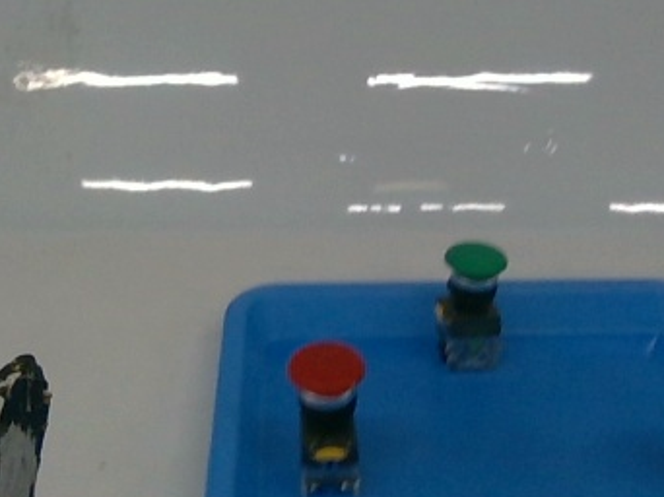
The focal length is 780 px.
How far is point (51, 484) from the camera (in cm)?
40.8
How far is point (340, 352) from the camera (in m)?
0.388
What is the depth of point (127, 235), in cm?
67.6
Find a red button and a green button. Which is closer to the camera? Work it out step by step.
Red button: pixel (327, 367), depth ≈ 37.7 cm
Green button: pixel (474, 261), depth ≈ 47.4 cm
Comparison: 37.7 < 47.4
Closer to the camera: red button
